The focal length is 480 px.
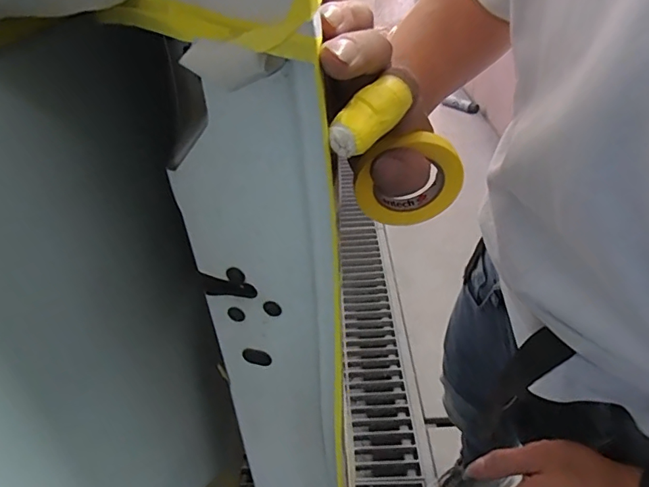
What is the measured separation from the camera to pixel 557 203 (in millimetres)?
295

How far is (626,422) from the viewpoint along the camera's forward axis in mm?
411

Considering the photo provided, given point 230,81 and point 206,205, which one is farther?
point 206,205

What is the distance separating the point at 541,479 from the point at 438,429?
102.2cm

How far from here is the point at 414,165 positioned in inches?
10.28

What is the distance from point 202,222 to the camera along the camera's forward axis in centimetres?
31.6

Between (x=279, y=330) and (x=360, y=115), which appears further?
(x=279, y=330)

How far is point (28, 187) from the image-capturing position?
28.6 centimetres

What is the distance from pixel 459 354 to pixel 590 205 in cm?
38.5

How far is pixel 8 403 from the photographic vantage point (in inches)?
10.79

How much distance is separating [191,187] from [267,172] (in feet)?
0.187

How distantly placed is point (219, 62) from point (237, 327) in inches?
8.79

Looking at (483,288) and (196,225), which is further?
(483,288)

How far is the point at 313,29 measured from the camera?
0.596ft

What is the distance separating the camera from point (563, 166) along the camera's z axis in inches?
10.67

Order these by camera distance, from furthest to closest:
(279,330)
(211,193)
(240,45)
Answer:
(279,330), (211,193), (240,45)

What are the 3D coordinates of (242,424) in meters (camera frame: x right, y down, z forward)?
(-0.077, 0.170, 0.450)

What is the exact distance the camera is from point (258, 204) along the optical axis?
0.293 metres

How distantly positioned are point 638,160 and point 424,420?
127.0 centimetres

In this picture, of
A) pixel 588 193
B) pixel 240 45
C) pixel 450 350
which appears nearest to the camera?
pixel 240 45

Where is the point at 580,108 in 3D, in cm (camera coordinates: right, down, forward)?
(12.9, -6.8, 24.5)

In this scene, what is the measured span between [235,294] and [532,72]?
0.255 metres

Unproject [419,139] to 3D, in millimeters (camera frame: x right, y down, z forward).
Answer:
(53, -58, 269)
